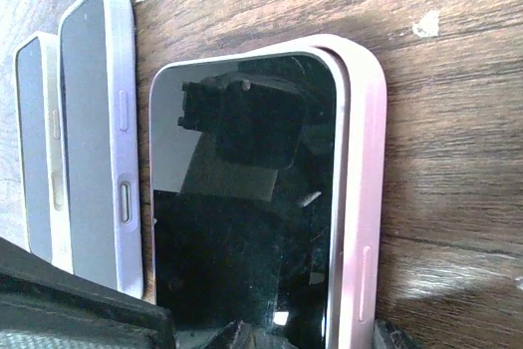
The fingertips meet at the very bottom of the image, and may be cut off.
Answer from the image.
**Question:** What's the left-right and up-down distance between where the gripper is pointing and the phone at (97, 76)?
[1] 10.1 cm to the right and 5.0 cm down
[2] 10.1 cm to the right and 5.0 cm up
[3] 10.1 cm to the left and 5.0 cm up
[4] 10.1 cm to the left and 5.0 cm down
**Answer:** 3

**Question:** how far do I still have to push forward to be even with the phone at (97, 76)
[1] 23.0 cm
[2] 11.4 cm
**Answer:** 2

